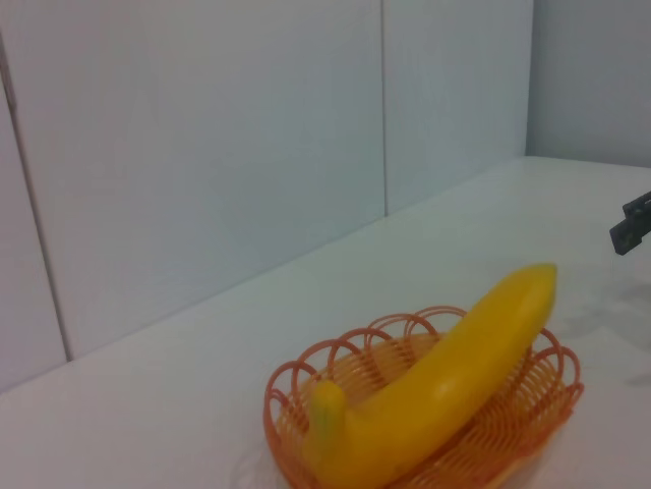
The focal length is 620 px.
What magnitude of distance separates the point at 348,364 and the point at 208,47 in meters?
0.268

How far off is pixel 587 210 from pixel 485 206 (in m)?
0.107

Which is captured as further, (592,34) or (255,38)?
(592,34)

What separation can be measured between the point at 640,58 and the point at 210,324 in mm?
668

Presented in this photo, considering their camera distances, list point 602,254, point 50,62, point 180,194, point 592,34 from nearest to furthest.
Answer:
point 50,62, point 180,194, point 602,254, point 592,34

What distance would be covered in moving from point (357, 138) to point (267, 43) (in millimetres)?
154

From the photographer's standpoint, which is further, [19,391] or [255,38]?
[255,38]

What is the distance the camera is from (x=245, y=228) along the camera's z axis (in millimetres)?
538

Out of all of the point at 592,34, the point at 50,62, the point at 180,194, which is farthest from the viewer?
the point at 592,34

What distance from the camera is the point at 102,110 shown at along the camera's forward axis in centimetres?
41.6

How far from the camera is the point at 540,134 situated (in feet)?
3.023

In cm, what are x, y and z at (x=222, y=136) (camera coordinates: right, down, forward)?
(-7.7, -8.9, 49.6)

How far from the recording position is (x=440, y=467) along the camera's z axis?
11.80 inches

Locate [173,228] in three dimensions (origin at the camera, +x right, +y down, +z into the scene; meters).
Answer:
(-0.112, -0.014, 0.480)

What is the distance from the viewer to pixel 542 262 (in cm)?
55.7

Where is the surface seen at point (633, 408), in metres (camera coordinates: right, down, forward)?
(0.180, 0.092, 0.358)

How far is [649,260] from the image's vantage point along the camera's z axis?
549 mm

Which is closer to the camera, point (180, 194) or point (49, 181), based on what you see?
point (49, 181)

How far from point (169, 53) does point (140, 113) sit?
0.049m

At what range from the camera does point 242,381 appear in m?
0.407

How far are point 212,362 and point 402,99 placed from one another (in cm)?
38.0

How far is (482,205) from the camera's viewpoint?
0.721 metres

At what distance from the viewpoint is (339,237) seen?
0.643 metres
